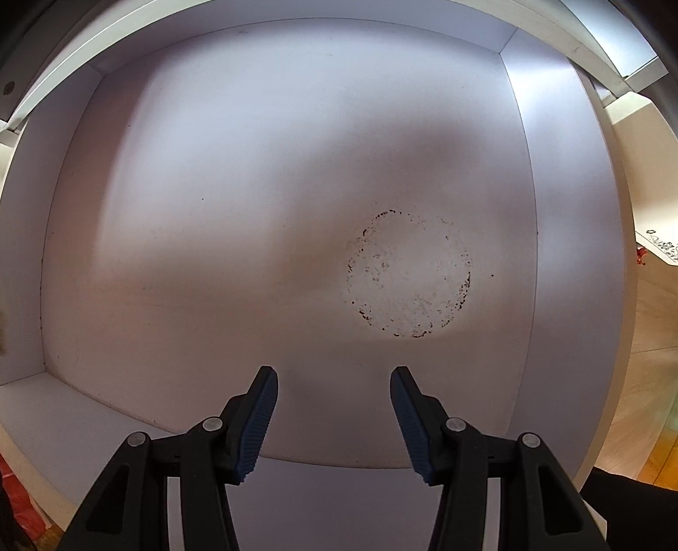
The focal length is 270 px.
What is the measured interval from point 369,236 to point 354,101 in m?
0.083

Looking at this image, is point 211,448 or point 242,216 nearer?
point 211,448

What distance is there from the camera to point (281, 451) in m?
0.130

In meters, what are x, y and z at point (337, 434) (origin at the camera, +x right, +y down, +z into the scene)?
(-0.001, 0.086, 0.127)

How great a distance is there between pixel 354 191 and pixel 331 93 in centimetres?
6.9

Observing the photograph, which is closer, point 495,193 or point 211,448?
point 211,448

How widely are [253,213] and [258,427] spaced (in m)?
0.100

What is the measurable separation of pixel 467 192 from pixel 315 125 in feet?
0.295

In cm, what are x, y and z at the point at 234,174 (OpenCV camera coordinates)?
(-5.7, -5.7, 13.4)

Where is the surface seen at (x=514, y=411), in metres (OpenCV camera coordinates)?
(0.111, 0.081, 0.126)

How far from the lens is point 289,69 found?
140 mm

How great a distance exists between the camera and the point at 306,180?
0.429 feet

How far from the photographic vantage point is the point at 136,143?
144 mm

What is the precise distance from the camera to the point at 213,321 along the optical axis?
0.425 ft

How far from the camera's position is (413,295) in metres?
0.126

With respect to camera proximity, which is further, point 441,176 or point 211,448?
point 441,176

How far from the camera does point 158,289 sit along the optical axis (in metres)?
0.132

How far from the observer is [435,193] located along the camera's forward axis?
12.8 cm

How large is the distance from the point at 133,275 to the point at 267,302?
0.312ft

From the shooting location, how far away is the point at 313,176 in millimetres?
131

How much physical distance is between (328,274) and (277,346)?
44mm
